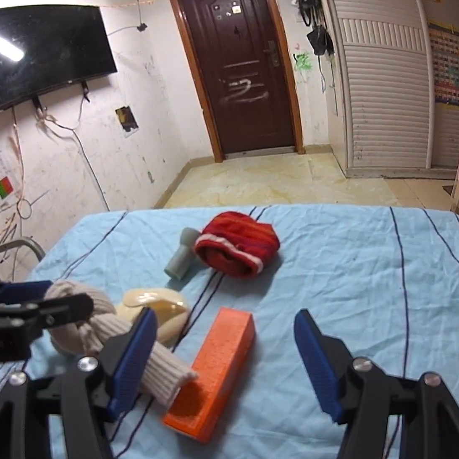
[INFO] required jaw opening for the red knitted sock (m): 0.070
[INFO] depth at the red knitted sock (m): 0.224
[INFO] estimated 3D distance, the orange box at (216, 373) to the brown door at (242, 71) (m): 2.509
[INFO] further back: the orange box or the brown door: brown door
